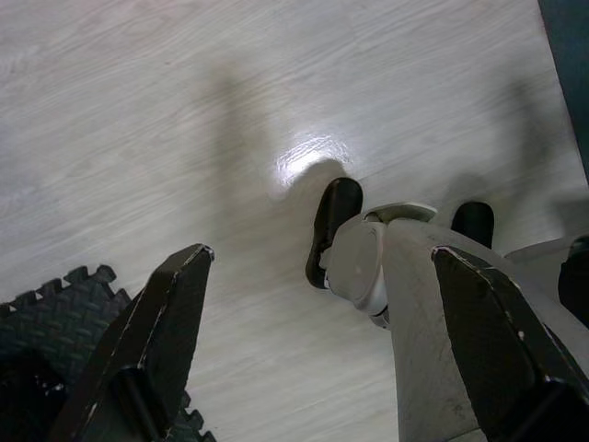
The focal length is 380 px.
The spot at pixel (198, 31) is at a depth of 0.58 m.
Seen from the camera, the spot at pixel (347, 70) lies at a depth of 0.60 m.
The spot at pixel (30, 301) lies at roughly 0.65 m from the camera.
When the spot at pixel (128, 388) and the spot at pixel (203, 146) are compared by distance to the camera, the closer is the spot at pixel (128, 388).
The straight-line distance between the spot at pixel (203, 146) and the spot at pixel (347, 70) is 0.26 m.
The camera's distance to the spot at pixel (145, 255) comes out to 0.65 m.
